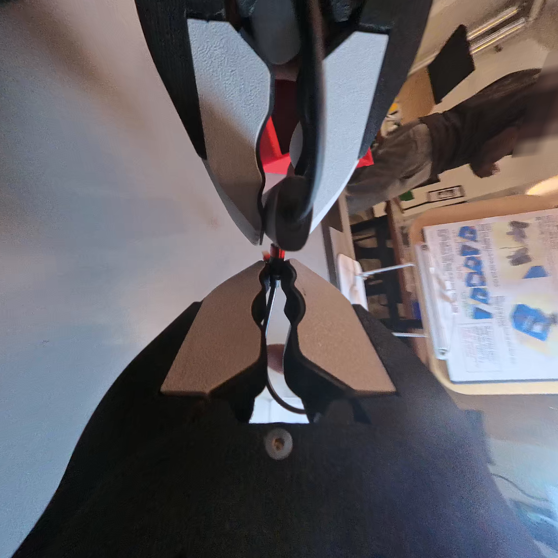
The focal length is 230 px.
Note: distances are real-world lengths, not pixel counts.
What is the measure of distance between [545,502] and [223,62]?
410.9 cm

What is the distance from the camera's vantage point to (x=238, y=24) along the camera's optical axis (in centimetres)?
8.0

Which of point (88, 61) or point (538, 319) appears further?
point (538, 319)

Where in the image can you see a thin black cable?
[268, 305]

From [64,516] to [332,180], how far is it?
0.431ft

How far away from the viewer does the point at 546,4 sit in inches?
128.24

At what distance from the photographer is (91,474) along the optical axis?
4.8 centimetres

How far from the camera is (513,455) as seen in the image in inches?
117.53

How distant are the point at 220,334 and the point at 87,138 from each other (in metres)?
0.17

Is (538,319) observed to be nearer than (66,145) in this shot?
No

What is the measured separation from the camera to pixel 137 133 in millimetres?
185

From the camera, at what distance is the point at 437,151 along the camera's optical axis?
3.705 ft

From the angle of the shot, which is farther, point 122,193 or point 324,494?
point 122,193

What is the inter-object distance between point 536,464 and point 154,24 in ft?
15.88

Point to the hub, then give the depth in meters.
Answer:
(286, 217), 0.097 meters

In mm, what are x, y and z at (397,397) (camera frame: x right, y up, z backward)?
(31, -31, -62)

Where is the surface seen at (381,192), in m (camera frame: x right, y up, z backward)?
(0.578, 0.487, -1.318)

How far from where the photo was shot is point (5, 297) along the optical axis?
116 mm

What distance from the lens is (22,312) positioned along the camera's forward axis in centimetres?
12.0
